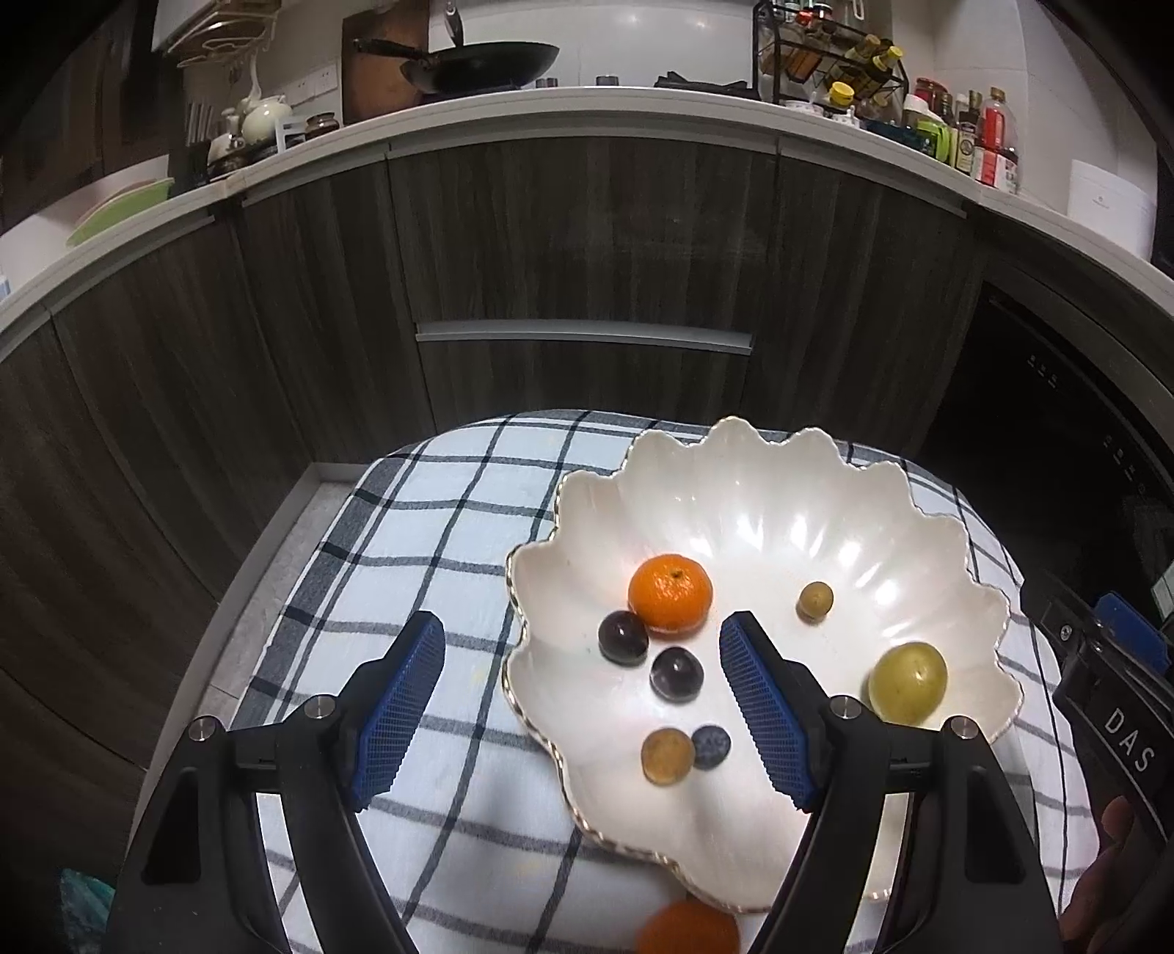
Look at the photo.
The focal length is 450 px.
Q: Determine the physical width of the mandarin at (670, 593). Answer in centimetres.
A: 4.6 centimetres.
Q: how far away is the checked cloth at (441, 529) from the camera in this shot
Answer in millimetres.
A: 308 millimetres.
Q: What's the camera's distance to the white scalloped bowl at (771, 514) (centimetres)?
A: 28.9 centimetres.
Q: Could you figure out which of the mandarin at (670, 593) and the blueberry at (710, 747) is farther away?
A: The mandarin.
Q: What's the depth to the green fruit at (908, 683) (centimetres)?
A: 17.0 centimetres.
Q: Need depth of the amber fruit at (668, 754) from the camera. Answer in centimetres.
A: 17.5 centimetres.
